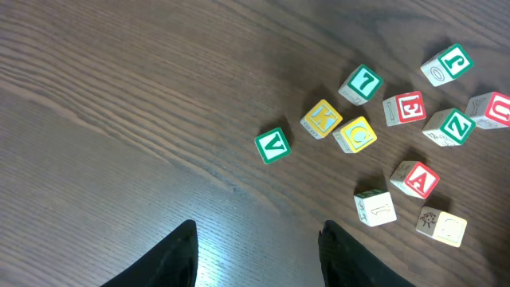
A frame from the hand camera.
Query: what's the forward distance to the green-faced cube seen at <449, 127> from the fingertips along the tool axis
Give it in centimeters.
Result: Approx. 18.2 cm.
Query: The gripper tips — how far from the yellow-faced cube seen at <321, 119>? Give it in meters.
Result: Approx. 0.197 m.
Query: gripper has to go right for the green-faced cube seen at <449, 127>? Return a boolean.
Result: True
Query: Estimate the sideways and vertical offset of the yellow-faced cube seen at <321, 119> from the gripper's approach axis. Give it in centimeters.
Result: 6.8 cm to the right, 2.5 cm down.
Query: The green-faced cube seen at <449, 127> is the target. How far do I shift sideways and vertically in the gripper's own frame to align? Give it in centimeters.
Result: 20.4 cm to the right, 3.2 cm down.
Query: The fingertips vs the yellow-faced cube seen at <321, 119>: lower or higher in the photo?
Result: Lower.
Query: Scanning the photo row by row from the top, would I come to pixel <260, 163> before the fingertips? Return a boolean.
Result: True.
